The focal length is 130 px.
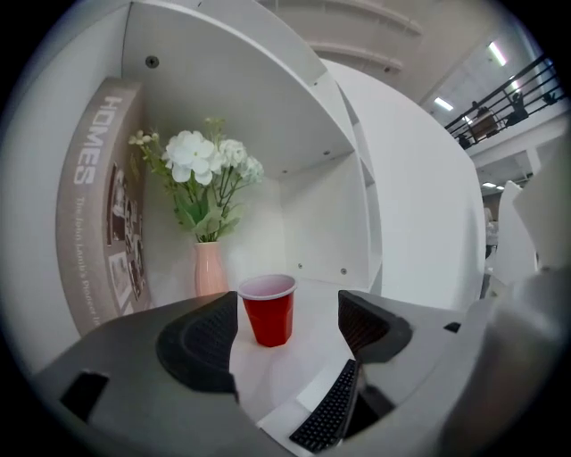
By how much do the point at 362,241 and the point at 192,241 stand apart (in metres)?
0.336

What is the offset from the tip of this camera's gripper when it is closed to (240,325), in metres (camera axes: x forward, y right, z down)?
(0.067, -0.080, 0.101)

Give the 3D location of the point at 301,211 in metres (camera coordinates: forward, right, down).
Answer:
(0.363, 0.039, -0.044)

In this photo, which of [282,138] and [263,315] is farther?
[282,138]

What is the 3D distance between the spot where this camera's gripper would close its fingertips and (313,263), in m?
0.245

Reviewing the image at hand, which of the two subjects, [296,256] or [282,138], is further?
[296,256]

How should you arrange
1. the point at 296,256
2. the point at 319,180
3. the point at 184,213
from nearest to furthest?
the point at 184,213 < the point at 319,180 < the point at 296,256

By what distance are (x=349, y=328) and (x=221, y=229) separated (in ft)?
0.646

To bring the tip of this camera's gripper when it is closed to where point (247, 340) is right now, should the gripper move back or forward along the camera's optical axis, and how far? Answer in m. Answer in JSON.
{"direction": "forward", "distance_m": 0.035}

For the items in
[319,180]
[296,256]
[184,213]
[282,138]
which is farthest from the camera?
[296,256]

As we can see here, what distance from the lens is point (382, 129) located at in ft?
1.725

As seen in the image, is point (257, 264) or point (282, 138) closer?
point (282, 138)

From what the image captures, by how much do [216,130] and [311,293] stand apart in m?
0.325

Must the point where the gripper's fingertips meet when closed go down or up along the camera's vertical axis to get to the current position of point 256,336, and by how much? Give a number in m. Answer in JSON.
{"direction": "down", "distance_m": 0.081}

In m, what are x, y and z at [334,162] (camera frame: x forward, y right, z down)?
(0.290, 0.112, -0.151)

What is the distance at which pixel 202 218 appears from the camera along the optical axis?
0.528 feet

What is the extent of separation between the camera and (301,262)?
37.1cm

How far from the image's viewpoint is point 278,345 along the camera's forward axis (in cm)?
13.4

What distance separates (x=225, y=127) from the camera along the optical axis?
0.165 m

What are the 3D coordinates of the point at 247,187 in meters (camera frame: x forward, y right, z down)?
(0.325, -0.098, -0.099)

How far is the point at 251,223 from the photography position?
329mm

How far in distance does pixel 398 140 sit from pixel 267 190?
2.372 ft

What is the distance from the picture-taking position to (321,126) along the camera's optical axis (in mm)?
185

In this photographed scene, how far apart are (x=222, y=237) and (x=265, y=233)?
0.119 metres

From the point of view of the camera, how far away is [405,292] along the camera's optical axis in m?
0.544

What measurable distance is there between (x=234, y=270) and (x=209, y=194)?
7.66 inches

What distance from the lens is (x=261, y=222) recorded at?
0.355 metres
